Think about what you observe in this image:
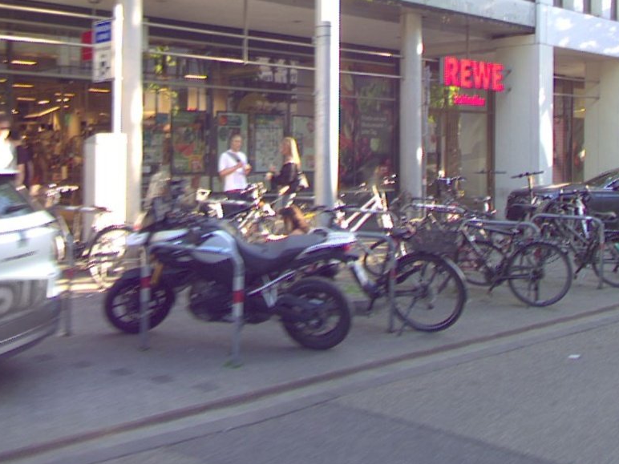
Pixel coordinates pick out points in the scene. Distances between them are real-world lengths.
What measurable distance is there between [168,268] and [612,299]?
5.52 m

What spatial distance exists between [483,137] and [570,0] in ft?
18.8

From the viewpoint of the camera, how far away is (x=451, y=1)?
49.3 feet

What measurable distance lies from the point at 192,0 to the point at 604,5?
10.8 meters

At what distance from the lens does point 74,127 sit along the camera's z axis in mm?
24204

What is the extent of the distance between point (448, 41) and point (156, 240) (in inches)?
547

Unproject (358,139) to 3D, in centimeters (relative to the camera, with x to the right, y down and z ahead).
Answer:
(112, -212, 1886)

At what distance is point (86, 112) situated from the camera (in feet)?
57.5

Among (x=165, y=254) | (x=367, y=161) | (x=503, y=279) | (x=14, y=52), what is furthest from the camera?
(x=367, y=161)

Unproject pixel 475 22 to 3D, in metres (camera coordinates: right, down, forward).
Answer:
(3.63, -4.48, 17.80)

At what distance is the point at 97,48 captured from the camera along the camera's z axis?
31.8 ft

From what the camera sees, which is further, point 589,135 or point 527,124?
point 589,135

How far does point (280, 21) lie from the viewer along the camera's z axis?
15586mm

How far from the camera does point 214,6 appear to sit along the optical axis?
45.6 ft

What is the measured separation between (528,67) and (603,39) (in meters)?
2.82

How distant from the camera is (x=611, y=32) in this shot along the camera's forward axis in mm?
19403

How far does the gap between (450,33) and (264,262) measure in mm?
12350

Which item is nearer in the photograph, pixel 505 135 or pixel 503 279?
pixel 503 279

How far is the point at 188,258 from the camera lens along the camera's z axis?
6.53 m

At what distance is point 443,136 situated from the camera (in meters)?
21.2

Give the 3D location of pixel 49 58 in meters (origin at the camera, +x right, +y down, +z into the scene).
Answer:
(-4.65, -2.98, 13.61)

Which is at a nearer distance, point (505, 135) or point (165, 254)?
point (165, 254)

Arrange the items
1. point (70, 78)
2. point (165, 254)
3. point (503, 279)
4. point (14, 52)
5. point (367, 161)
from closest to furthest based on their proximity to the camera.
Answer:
point (165, 254), point (503, 279), point (70, 78), point (14, 52), point (367, 161)
